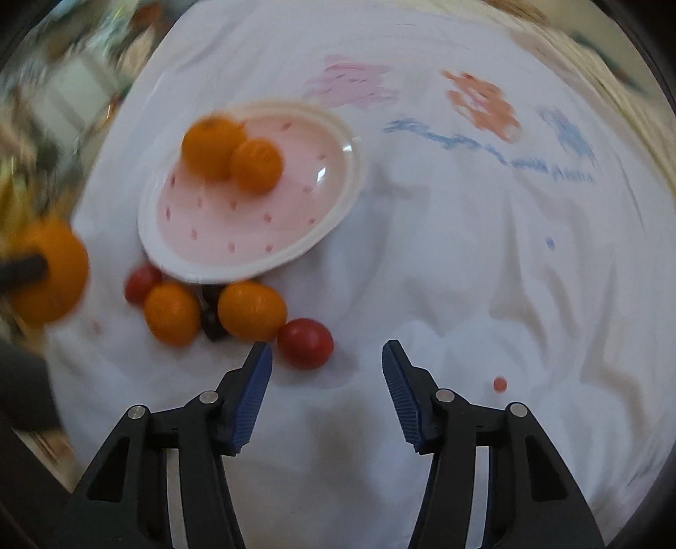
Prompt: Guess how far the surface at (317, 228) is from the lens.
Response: It's about 165 millimeters away.

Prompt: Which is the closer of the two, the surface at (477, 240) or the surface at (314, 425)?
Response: The surface at (314, 425) is closer.

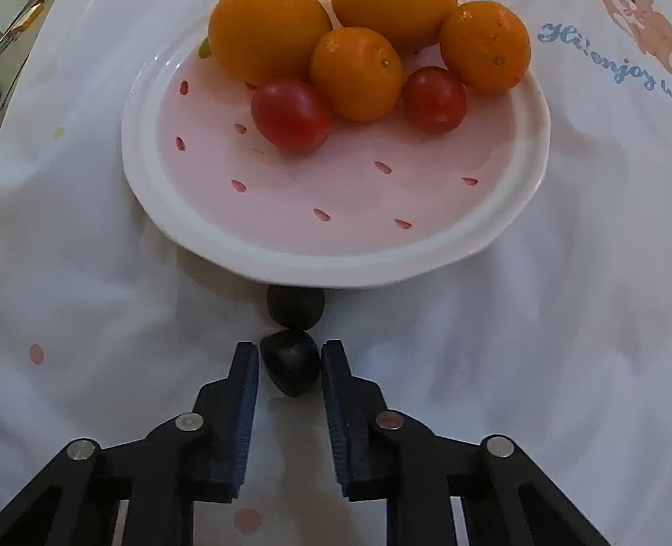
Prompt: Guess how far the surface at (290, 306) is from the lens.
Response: It's about 131 millimeters away.

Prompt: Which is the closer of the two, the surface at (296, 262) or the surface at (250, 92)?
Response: The surface at (296, 262) is closer.

